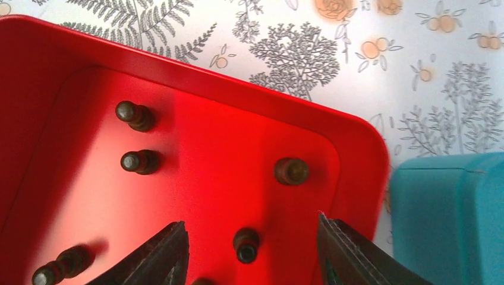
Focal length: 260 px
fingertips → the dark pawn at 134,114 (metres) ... 0.093
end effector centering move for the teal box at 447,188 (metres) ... 0.089 right / 0.001 up
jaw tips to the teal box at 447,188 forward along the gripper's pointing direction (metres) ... 0.030
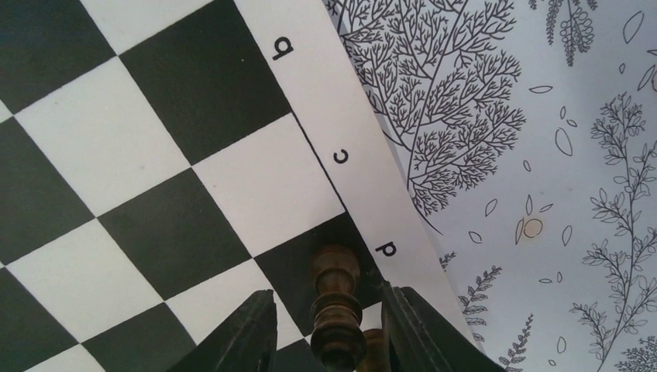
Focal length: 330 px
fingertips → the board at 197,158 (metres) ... 0.063
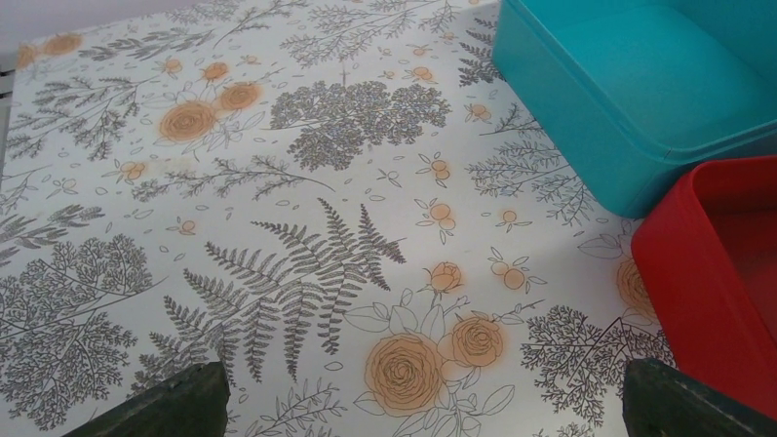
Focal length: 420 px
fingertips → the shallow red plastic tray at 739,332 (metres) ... 0.154
